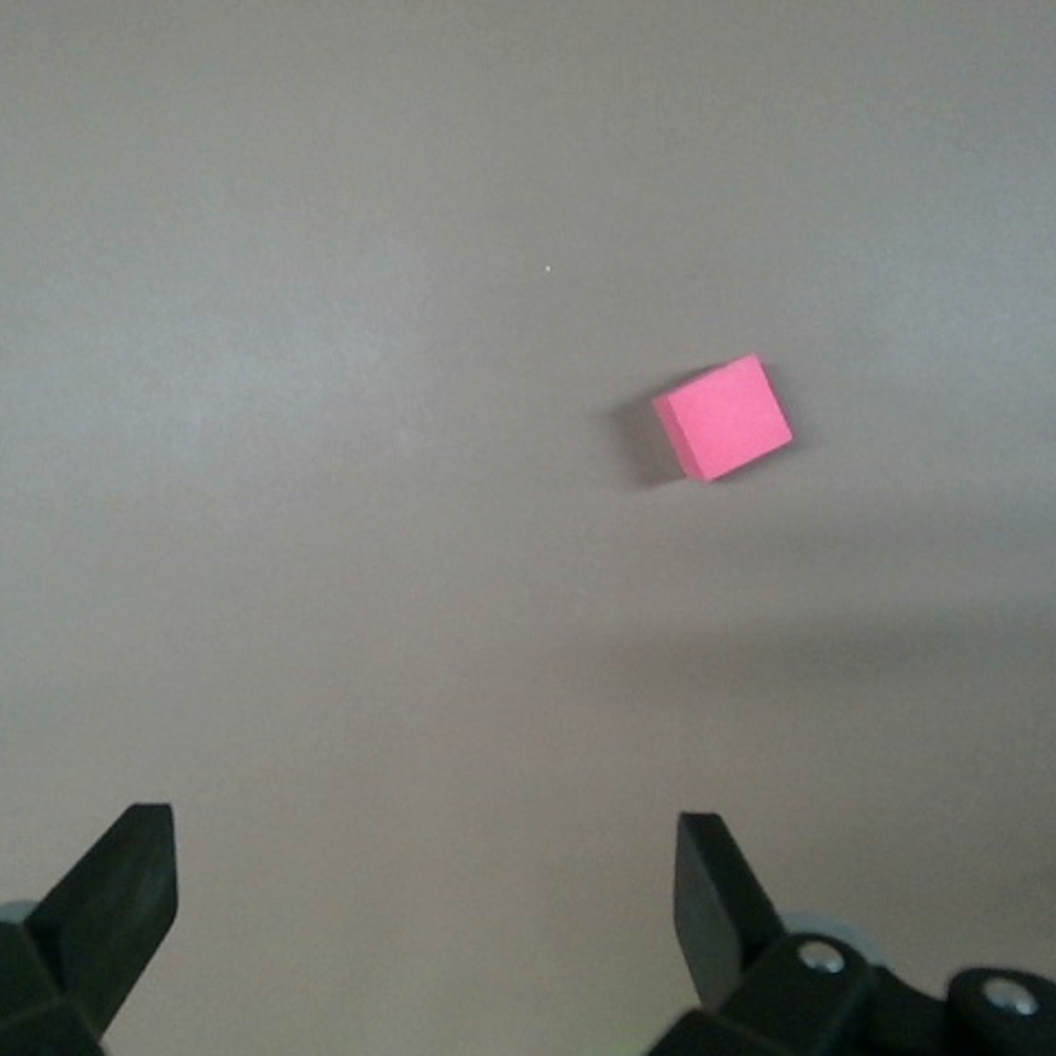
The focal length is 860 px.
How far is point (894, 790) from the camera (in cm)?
60.6
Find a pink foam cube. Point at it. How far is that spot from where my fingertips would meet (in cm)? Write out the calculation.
Where the fingertips would meet: at (426, 859), depth ≈ 16.4 cm
Pink foam cube: at (724, 419), depth ≈ 52.4 cm
Ahead = object depth - fingertip depth = 52.4 - 16.4 = 36.0 cm
Right of the fingertips ≈ 16.1 cm
Down from the fingertips ≈ -13.5 cm
Distance = √(ahead² + right² + down²) = √(36.0² + 16.1² + (-13.5)²) = 41.7 cm
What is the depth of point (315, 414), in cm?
59.4
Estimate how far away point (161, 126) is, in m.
0.575
